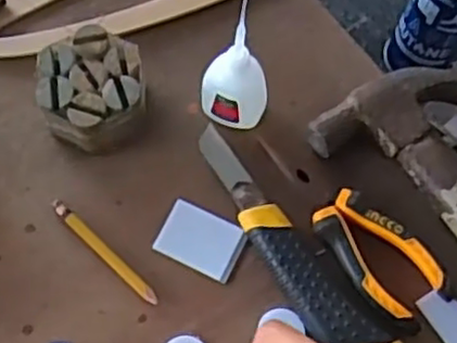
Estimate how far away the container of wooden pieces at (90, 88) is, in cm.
50.6
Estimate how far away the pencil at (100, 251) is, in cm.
48.7
